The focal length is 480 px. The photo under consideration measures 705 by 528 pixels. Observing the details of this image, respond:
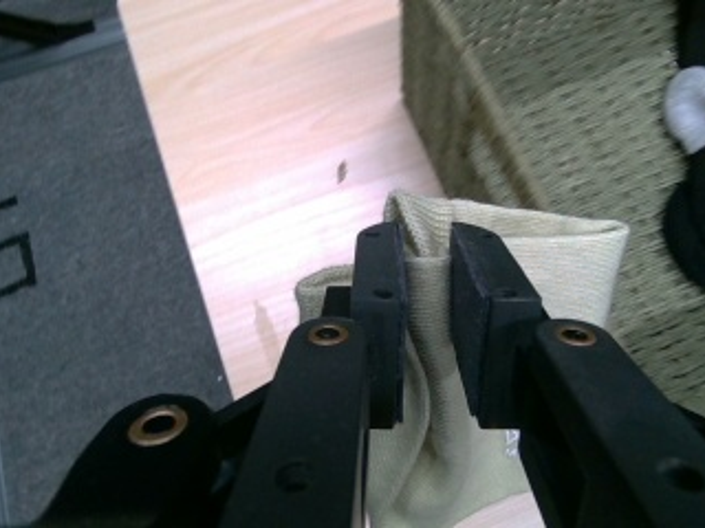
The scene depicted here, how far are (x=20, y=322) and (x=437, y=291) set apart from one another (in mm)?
1109

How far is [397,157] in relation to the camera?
326 millimetres

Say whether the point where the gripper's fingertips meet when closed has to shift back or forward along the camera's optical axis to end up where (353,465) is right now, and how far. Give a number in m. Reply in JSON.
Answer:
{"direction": "back", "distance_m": 0.058}

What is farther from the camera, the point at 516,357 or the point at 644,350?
the point at 644,350

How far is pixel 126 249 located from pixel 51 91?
1.439 ft

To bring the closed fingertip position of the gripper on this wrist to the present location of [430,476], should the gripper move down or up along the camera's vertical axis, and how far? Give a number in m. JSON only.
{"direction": "down", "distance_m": 0.052}

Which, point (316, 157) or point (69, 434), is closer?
point (316, 157)

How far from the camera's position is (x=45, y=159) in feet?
3.559

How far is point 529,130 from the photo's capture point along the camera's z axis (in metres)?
0.314

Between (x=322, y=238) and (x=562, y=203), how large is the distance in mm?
157

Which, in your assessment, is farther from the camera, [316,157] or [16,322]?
[16,322]

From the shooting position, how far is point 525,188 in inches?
7.82

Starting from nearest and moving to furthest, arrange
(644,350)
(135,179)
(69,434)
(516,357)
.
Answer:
(516,357) → (644,350) → (69,434) → (135,179)

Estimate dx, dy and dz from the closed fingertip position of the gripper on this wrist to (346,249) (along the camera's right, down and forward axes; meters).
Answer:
(-0.022, -0.011, 0.202)

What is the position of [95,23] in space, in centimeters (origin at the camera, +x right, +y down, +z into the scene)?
(-59.9, -56.7, 116.9)

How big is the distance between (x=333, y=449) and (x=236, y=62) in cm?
35.7

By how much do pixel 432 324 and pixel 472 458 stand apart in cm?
4.0

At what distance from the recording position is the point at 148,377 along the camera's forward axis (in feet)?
3.090

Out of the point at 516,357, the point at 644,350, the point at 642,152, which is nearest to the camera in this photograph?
the point at 516,357

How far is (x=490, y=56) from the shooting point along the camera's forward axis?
12.81 inches

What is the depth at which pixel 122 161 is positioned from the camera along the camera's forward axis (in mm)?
1066

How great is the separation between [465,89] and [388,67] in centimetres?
14.6

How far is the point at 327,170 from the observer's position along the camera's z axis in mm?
328

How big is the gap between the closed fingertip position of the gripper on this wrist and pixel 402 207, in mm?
21

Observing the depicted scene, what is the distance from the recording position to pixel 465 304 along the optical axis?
93 millimetres

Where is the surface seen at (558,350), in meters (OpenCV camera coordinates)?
(0.031, 0.013, 0.069)

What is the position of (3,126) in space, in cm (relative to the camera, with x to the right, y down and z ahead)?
(-76.7, -30.4, 111.7)
